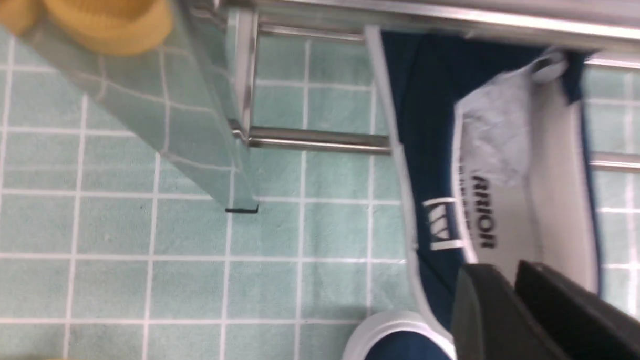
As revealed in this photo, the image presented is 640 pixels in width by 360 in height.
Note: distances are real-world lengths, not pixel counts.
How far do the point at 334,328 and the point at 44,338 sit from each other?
0.595 feet

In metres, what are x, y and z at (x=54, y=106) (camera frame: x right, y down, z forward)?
(-0.173, -0.048, 0.313)

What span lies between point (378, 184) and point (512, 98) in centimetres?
12.5

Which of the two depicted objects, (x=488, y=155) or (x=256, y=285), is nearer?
(x=488, y=155)

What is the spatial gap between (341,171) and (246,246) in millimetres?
82

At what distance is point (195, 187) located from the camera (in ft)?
1.033

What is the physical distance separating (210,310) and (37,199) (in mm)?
131

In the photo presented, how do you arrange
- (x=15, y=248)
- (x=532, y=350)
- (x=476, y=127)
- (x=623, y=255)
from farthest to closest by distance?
(x=623, y=255), (x=15, y=248), (x=476, y=127), (x=532, y=350)

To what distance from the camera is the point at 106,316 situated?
0.986 ft

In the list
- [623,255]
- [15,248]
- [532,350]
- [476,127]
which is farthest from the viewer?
[623,255]

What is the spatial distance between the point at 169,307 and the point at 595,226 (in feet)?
0.804

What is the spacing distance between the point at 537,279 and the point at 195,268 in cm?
24.3

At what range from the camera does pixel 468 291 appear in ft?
0.347

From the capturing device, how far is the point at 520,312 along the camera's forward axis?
0.306ft

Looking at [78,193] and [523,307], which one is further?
[78,193]

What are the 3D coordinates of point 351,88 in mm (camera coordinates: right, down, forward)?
(22, -65, 333)

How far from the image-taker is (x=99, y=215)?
12.10 inches

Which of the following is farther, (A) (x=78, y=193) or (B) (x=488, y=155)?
(A) (x=78, y=193)

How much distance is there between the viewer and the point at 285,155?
323 mm

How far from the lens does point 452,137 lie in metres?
0.191

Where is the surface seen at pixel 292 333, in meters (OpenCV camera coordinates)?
(-0.018, 0.101, 0.310)

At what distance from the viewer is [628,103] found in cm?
35.3

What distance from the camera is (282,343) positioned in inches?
12.16
